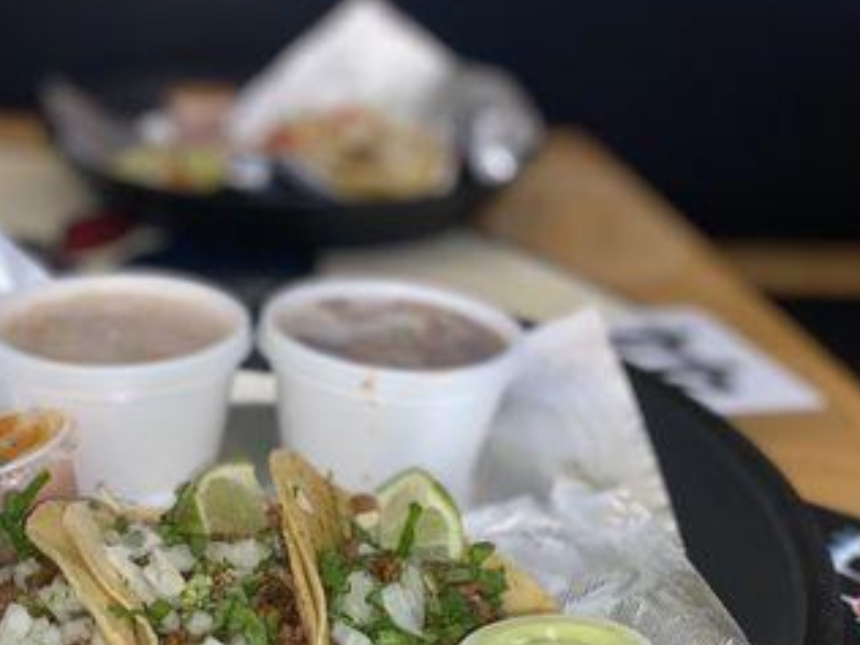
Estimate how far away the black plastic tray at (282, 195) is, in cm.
67.9
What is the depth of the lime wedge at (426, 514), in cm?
39.3
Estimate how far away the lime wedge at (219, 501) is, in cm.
39.3
